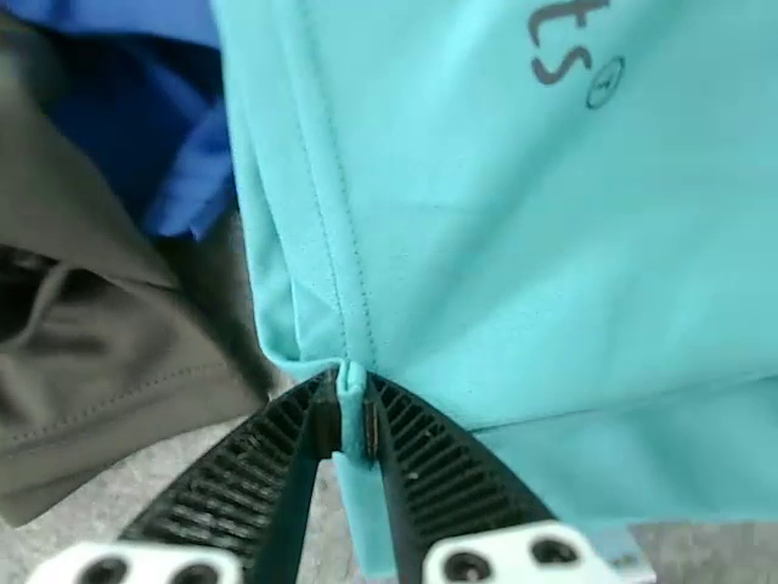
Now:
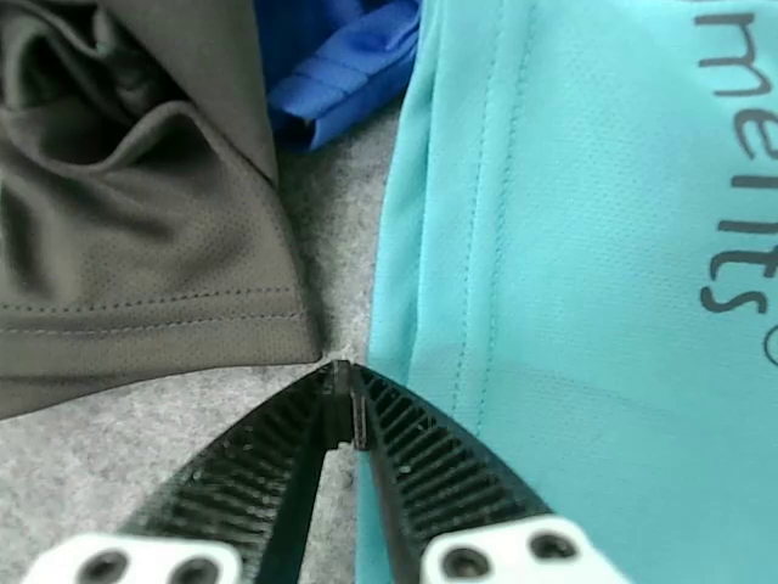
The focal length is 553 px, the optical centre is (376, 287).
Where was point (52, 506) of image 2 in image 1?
hidden
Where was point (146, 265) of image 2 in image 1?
[96, 376]
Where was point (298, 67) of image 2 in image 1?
[160, 188]
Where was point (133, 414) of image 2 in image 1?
[135, 479]
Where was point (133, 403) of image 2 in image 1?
[131, 471]
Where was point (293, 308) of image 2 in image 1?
[231, 375]
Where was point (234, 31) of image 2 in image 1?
[87, 209]
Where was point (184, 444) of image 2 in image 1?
hidden
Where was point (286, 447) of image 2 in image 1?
on the gripper
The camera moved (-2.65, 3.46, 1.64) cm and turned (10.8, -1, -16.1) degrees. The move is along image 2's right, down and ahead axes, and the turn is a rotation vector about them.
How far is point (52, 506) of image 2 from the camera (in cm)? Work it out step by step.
In image 1: hidden, so can't triangulate
Depth by eye ≈ 14.7 cm
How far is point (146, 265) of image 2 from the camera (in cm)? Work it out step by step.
In image 1: (96, 376)
Lens distortion: small
With the camera's turn undone = (96, 376) rotated by (-10.8, 1, 16.1) degrees = (70, 401)
Parallax in y = 401 - 265 = 136 px
Pixels from centre = 401 - 287 = 114 px
Depth = (focal length × move down - pixels from centre × move ahead) / parallax = (553 × 3.46 - 114 × 1.64) / 136 = (1913.38 - 186.96) / 136 = 1726.42 / 136 = 12.7 cm
